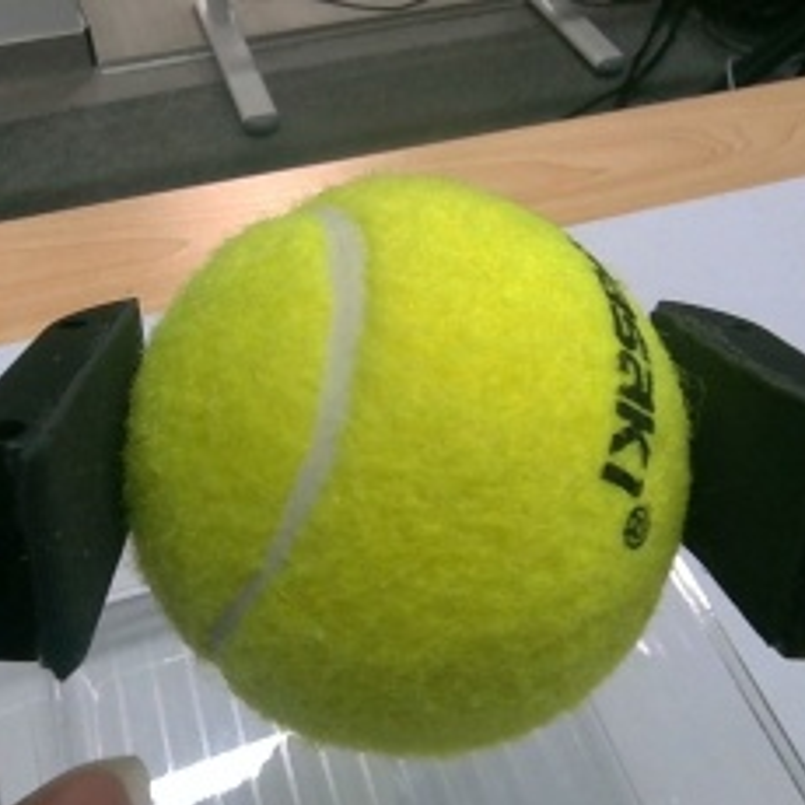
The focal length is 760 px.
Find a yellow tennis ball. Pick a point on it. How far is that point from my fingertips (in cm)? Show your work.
Where the fingertips would meet: at (380, 387), depth ≈ 10.8 cm
Yellow tennis ball: at (404, 456), depth ≈ 5.8 cm
Ahead = object depth − fingertip depth = 5.8 − 10.8 = -5.0 cm
Right of the fingertips ≈ 0.0 cm
Down from the fingertips ≈ 0.7 cm
Straight-line distance = √(ahead² + right² + down²) = √((-5.0)² + 0.0² + 0.7²) = 5.0 cm
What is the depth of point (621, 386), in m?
0.063
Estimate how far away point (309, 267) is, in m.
0.065
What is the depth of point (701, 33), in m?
1.798
